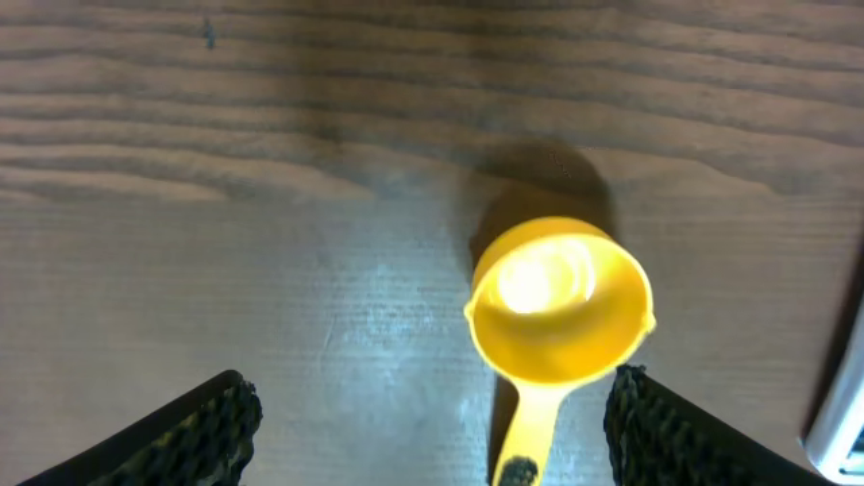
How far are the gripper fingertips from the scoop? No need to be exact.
11 centimeters
